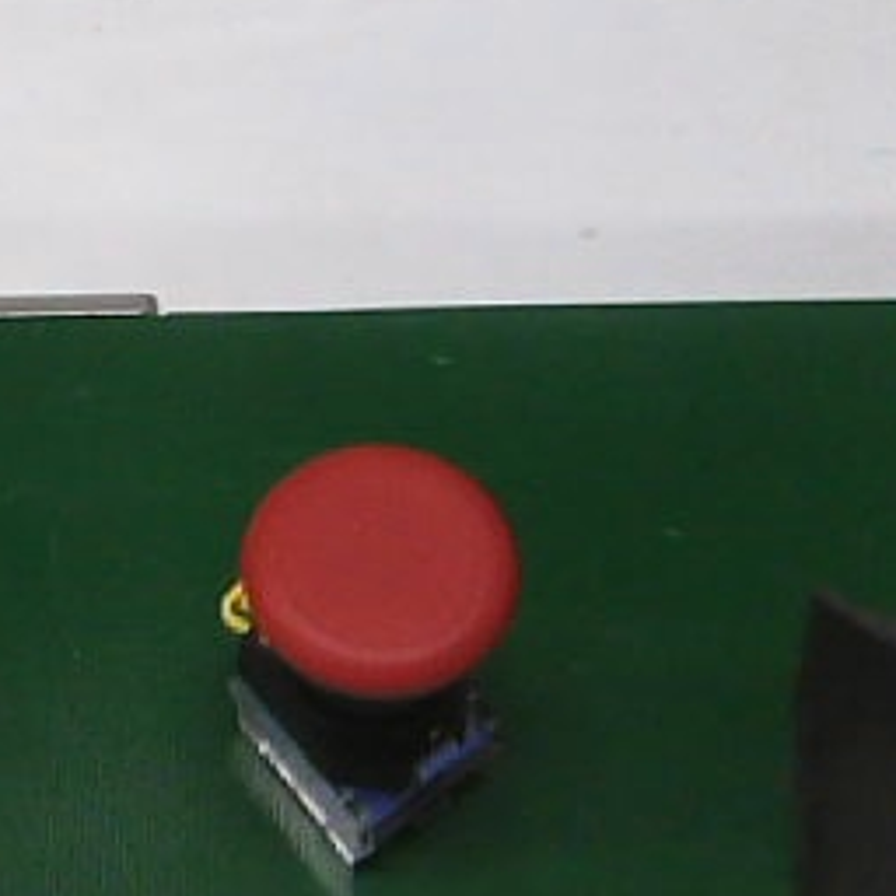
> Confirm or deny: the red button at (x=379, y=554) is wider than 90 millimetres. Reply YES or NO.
NO
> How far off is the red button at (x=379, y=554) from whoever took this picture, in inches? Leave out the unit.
10.0
